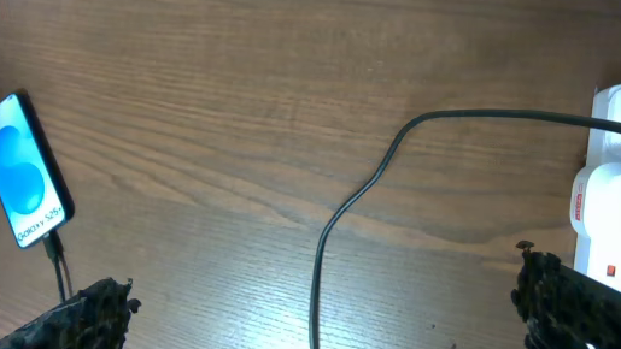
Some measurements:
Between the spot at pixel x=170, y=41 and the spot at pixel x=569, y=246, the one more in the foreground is the spot at pixel x=569, y=246.
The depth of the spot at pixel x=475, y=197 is 300 millimeters.
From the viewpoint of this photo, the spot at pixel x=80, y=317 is 81 millimeters away.
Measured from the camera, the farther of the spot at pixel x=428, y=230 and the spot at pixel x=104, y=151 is the spot at pixel x=104, y=151.
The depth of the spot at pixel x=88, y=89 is 396 millimeters.
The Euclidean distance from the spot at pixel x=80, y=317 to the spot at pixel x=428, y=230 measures 268 millimeters.
